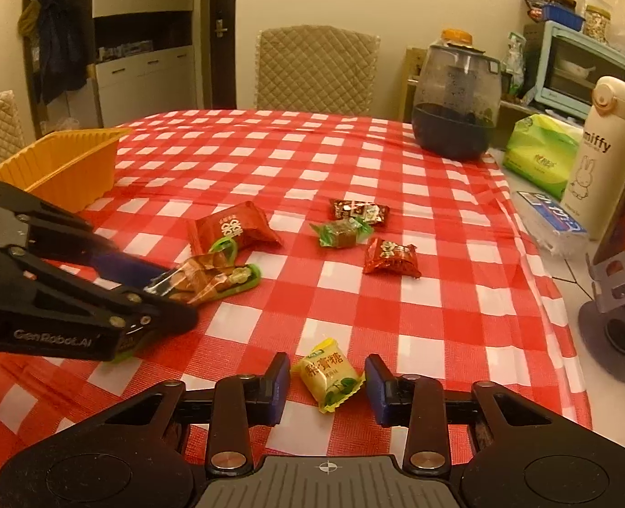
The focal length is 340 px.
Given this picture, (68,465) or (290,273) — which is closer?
(68,465)

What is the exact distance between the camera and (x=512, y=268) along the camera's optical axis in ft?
0.76

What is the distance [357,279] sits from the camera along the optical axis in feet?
0.74

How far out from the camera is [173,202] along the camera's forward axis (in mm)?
310

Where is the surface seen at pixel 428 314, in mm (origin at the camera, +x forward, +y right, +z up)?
(201, 72, -37)

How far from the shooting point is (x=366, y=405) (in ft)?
0.47

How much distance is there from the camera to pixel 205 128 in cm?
51.6

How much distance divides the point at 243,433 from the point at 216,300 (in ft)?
0.50

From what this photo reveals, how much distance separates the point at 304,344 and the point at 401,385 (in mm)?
94

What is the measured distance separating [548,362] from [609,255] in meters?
0.17

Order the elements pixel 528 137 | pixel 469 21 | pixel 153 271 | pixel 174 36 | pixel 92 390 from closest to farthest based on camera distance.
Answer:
pixel 92 390
pixel 153 271
pixel 528 137
pixel 469 21
pixel 174 36

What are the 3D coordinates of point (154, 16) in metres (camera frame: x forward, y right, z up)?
(2.110, -1.344, 2.025)

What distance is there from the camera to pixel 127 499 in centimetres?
3.9

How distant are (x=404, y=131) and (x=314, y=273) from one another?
0.40 meters

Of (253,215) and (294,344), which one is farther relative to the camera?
(253,215)

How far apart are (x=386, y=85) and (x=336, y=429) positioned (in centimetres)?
134.1

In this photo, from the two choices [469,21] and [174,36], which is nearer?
[469,21]

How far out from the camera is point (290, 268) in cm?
23.4

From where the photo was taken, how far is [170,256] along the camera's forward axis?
24.4cm

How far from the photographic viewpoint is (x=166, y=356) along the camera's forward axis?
0.563 ft

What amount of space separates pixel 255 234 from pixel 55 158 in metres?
0.39

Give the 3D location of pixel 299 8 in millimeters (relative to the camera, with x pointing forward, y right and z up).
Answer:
(1123, -66, 1009)

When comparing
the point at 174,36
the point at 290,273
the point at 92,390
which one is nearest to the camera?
the point at 92,390
